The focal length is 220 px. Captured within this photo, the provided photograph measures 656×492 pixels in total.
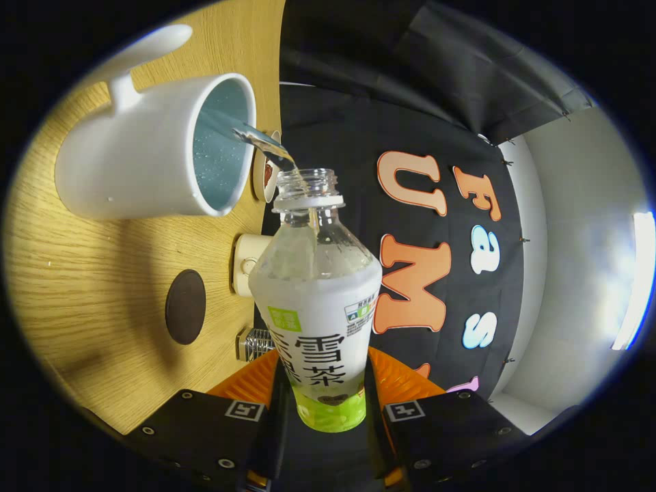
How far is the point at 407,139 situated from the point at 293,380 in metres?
1.029

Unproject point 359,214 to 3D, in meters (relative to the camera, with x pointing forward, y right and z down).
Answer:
(0.701, 0.098, -0.114)

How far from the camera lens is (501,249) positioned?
2.831ft

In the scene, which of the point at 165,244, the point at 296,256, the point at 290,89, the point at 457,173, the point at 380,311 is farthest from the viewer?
the point at 457,173

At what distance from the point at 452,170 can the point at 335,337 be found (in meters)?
1.071

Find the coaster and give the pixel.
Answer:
(186, 306)

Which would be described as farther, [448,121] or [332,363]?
[448,121]

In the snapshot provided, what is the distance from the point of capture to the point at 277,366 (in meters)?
0.109

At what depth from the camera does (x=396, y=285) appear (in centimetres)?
67.1

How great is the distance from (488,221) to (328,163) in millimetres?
804

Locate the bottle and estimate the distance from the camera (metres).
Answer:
[319,301], 0.073 metres

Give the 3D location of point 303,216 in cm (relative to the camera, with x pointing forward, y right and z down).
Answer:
(8.4, -0.9, -1.3)

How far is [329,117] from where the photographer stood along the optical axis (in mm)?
772

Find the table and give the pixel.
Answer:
(90,273)

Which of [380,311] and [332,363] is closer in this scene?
[332,363]

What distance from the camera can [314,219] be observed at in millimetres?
84

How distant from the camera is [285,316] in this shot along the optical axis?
3.07 inches

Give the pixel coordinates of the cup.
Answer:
(152, 150)

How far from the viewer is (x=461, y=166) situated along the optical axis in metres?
0.901

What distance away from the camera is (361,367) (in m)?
0.100

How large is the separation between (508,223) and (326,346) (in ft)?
4.335
